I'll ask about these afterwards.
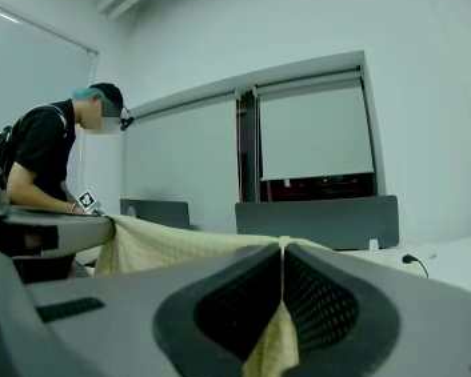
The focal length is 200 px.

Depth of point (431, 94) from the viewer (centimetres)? 59.8 cm.
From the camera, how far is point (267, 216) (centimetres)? I'd estimate 100.7 cm.
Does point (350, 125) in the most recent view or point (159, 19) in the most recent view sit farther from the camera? I think point (159, 19) in the most recent view.
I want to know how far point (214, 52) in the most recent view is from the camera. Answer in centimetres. Around 120.7 cm.
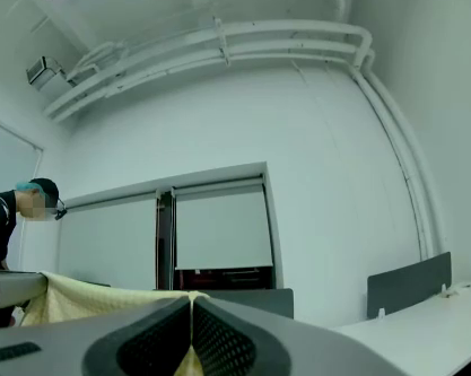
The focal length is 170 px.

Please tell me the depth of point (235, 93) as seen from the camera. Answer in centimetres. 141.9 cm from the camera.
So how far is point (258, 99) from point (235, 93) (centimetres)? I get 20.8 cm.
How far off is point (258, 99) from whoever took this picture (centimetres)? Its depth is about 136.6 cm.
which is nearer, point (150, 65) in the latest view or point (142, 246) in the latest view It looks like point (142, 246) in the latest view is nearer.
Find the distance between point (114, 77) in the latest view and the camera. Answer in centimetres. 134.2 cm from the camera.
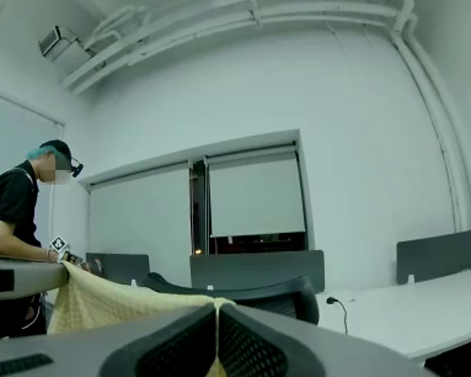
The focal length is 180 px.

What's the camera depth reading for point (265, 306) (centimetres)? Roughly 20.1 cm from the viewpoint.
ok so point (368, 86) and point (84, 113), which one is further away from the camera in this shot Point (84, 113), by depth.
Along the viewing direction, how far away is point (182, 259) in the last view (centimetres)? It's roughly 130.3 cm from the lens.
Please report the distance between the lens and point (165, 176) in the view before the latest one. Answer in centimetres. It's about 115.9 cm away.
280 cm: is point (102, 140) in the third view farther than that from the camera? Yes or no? No
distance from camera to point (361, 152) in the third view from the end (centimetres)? About 96.9 cm.
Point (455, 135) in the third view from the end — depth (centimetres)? Depth: 56.5 cm.
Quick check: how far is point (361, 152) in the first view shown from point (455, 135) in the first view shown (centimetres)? It's about 51.4 cm.
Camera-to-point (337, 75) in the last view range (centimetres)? Estimated at 121.6 cm.
